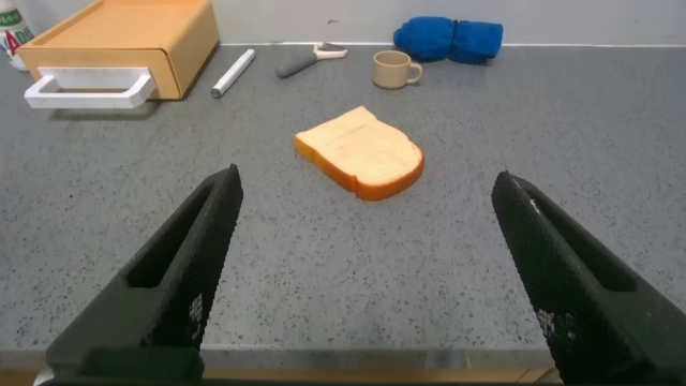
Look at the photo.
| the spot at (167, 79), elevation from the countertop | 4 centimeters. |
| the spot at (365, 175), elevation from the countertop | 2 centimeters. |
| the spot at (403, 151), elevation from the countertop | 2 centimeters. |
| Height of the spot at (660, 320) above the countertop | 19 centimeters. |
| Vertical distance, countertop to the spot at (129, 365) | 20 centimeters. |
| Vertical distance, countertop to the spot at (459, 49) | 2 centimeters. |
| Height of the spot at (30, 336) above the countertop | 0 centimeters. |
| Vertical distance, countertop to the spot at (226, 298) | 0 centimeters. |
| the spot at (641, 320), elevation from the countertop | 19 centimeters. |
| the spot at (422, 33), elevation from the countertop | 4 centimeters. |
